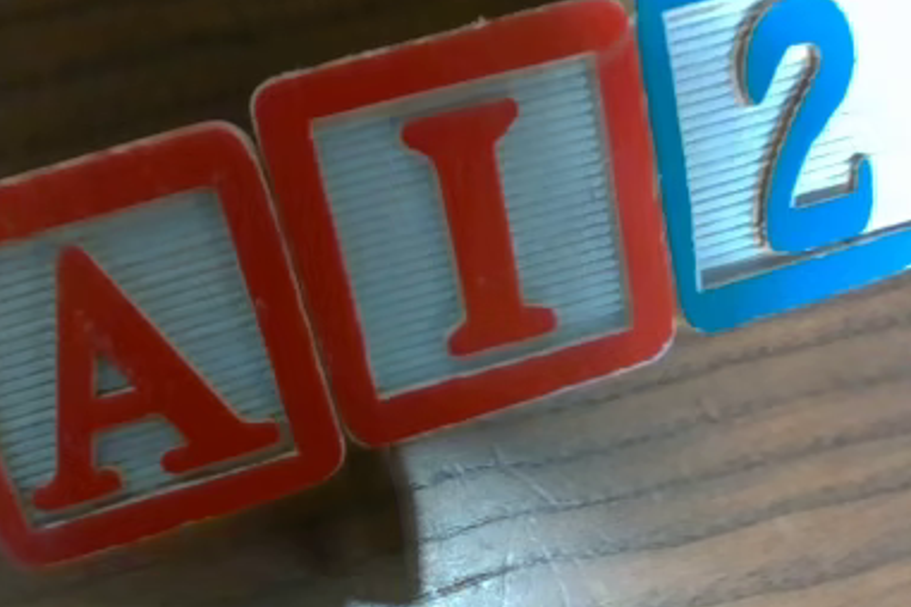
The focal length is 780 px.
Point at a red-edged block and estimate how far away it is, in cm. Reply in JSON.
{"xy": [84, 285], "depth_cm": 5.8}
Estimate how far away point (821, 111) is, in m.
0.064
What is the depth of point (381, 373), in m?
0.064
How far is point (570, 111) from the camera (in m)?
0.060
